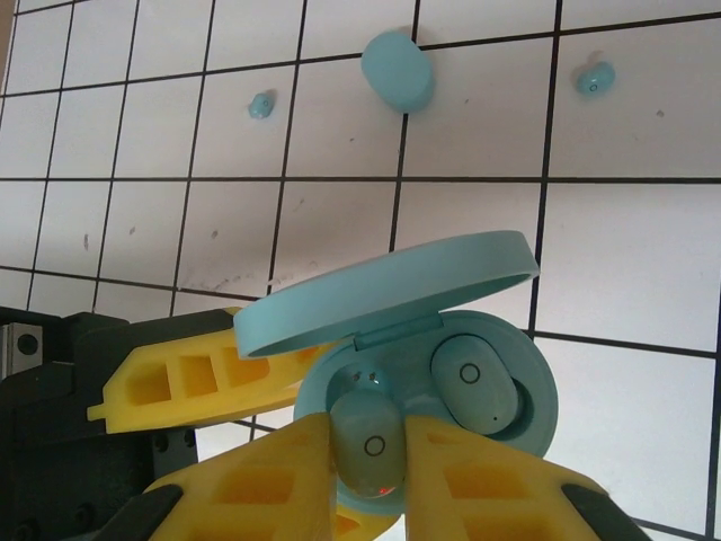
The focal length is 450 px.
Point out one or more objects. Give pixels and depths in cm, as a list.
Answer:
- seated bud (474, 382): 9.7 cm
- table (631, 271): 26.6 cm
- spare case (397, 70): 31.0 cm

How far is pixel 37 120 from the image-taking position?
494 mm

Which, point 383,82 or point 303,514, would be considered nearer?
point 303,514

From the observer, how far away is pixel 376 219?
331 millimetres

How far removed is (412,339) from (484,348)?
0.016 metres

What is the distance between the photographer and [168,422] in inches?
4.20

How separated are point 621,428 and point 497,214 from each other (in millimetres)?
150

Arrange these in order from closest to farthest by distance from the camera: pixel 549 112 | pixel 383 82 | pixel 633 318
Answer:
pixel 633 318
pixel 549 112
pixel 383 82

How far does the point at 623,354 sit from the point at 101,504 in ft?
0.885

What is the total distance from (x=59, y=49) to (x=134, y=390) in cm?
55.2

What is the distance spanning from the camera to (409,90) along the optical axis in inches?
12.05

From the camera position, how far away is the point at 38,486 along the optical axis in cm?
10.7

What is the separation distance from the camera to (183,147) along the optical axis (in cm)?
40.9

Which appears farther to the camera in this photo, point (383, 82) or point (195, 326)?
point (383, 82)

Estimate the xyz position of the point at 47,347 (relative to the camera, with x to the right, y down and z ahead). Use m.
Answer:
(-0.091, 0.021, 0.129)

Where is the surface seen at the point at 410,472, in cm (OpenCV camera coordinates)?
(0.8, 3.2, 7.1)

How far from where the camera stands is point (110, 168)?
44.3cm

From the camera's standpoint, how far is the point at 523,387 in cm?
10.0
